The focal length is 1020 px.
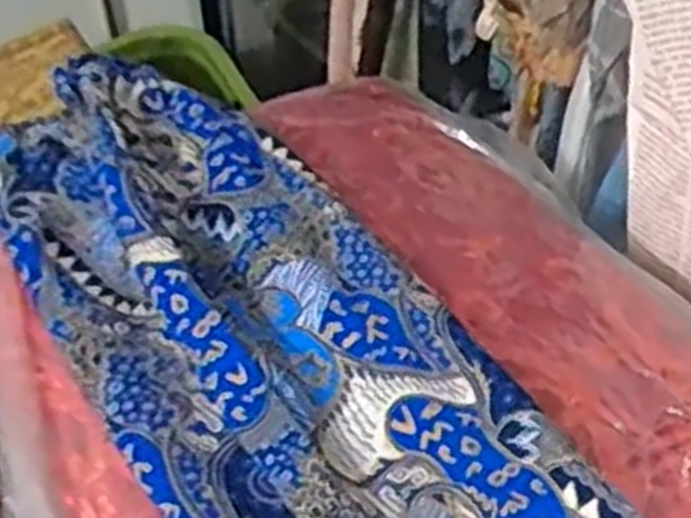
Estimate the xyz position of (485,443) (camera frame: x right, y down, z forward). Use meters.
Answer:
(0.070, 0.092, 0.506)

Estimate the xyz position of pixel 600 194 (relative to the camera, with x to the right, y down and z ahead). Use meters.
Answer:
(0.200, -0.051, 0.787)

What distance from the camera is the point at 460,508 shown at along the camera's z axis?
1.596 feet

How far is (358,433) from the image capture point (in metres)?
0.527

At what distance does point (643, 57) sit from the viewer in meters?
0.619

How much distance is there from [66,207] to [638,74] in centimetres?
35.3

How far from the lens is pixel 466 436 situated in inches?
20.04

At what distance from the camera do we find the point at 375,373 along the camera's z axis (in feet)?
1.796

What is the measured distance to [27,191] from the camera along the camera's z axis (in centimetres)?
66.4

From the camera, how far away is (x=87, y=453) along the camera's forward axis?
1.848ft

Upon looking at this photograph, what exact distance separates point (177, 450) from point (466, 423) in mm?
139

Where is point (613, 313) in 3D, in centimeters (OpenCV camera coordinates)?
(15.7, 3.3, 58.5)

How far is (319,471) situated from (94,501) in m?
0.111

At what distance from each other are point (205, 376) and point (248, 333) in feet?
0.101

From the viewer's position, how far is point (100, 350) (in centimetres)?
57.7

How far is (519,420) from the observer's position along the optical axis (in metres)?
0.512

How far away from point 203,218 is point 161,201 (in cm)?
2.4
